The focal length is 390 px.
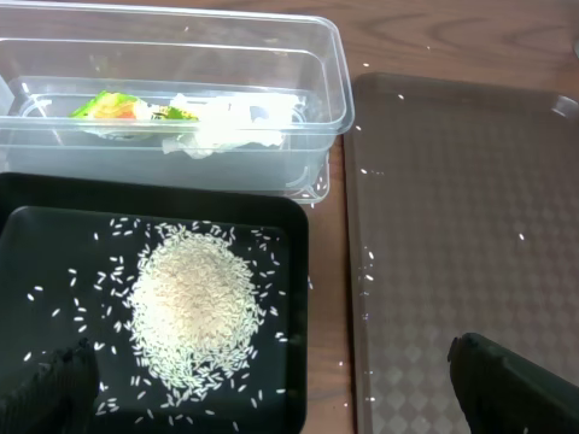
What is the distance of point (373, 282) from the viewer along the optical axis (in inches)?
13.79

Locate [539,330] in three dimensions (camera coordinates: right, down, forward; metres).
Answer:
(0.219, 0.100, 0.350)

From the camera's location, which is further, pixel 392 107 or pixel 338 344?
pixel 392 107

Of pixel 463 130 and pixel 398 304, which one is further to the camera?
pixel 463 130

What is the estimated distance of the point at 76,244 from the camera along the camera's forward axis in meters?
0.33

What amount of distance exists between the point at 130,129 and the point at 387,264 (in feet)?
0.80

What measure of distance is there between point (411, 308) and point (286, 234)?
0.416ft

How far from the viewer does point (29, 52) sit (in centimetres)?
35.1

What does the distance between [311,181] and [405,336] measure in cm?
15.8

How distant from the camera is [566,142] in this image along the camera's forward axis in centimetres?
45.9

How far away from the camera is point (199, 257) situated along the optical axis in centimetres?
33.0

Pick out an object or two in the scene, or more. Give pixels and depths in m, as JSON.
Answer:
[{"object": "yellow-orange wrapper", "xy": [112, 107], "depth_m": 0.380}, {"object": "crumpled tissue", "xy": [221, 127], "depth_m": 0.279}]

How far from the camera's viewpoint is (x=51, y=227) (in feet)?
1.09

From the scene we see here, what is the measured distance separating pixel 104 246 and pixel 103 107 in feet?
0.48

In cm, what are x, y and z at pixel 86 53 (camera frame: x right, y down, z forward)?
(-19.2, -15.4, 35.9)

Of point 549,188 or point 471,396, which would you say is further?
point 549,188

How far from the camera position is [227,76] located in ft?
1.30

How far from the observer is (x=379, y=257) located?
0.36 metres
